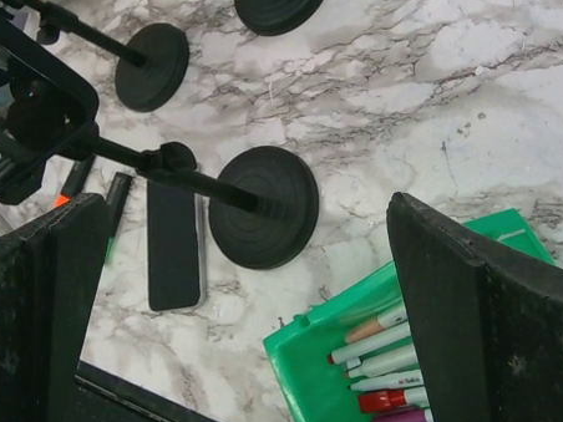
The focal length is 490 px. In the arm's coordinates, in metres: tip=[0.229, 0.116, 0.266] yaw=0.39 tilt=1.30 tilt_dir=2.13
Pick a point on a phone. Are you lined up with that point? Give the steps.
Phone: at (176, 268)
Where the gripper would land, going straight down: (453, 277)
Offset right in the picture ≈ -0.258 m
Offset up in the picture ≈ 0.026 m
Picture right, in the arm's axes = (cos(yaw), sin(yaw)) = (cos(0.39), sin(0.39)) = (0.925, 0.380)
Picture up, in the arm's axes = (-sin(yaw), cos(yaw)) = (-0.380, 0.925)
Move = offset right × picture right + offset up × picture up = -0.258 × (0.925, 0.380) + 0.026 × (-0.380, 0.925) = (-0.249, -0.074) m
Target = tip + move = (0.229, 0.116) + (-0.249, -0.074) = (-0.020, 0.042) m
Length of the move = √((-0.249)² + (-0.074)²) = 0.260 m
Lined up (within 0.02 m)? 0.260 ≥ 0.02, so no
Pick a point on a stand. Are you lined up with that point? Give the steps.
Stand: at (264, 196)
Where the gripper would land, going straight down: (453, 277)
Offset right in the picture ≈ -0.148 m
Offset up in the picture ≈ 0.080 m
Picture right, in the arm's axes = (cos(yaw), sin(yaw)) = (cos(0.39), sin(0.39)) = (0.925, 0.380)
Picture up, in the arm's axes = (-sin(yaw), cos(yaw)) = (-0.380, 0.925)
Move = offset right × picture right + offset up × picture up = -0.148 × (0.925, 0.380) + 0.080 × (-0.380, 0.925) = (-0.167, 0.018) m
Target = tip + move = (0.229, 0.116) + (-0.167, 0.018) = (0.062, 0.134) m
Length of the move = √((-0.167)² + 0.018²) = 0.168 m
Lined up (within 0.02 m)? 0.168 ≥ 0.02, so no
